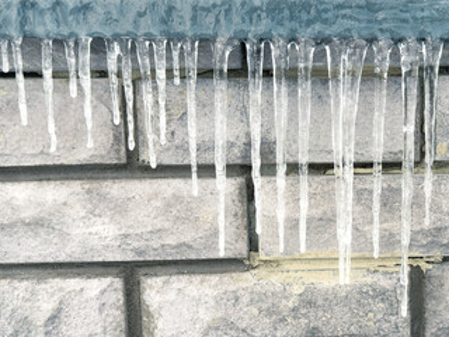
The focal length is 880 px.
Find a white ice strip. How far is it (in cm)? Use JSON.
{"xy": [409, 155], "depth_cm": 80.9}
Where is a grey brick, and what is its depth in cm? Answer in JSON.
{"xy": [268, 127], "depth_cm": 80.8}
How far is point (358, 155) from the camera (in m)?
0.815
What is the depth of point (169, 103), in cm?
80.1
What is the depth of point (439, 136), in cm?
81.1
